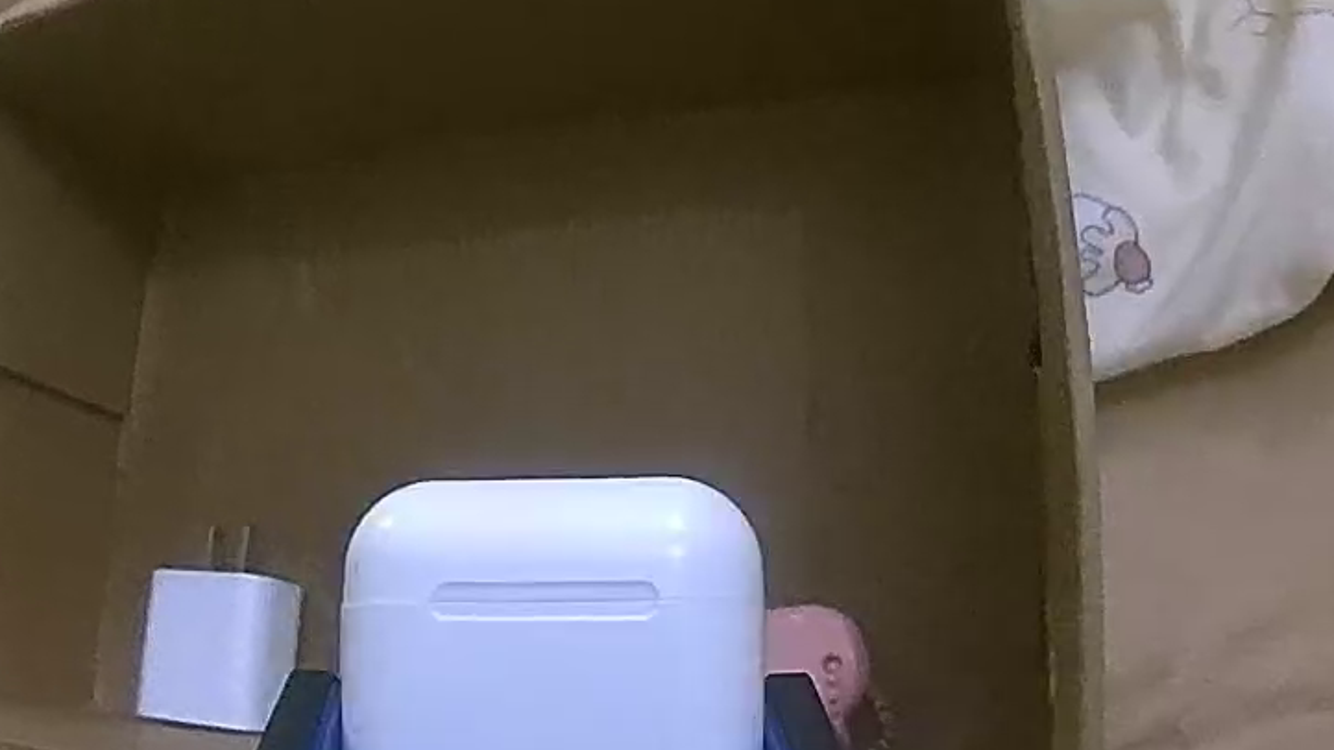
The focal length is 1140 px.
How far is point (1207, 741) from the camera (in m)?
0.207
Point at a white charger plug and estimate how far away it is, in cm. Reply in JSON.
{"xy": [218, 645], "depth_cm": 28.5}
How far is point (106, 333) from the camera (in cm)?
34.3
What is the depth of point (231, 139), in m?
0.331
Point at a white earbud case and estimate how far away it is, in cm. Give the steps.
Location: (551, 737)
Endpoints: (342, 744), (764, 744)
Span in pixels = 764 - 342 = 422 px
Physical span ~ 4.0 cm
Distance from the camera = focal length * physical span / span in pixels = 1140 * 4.0 / 422 = 10.8 cm
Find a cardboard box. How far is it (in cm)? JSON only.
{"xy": [1055, 322], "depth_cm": 16.8}
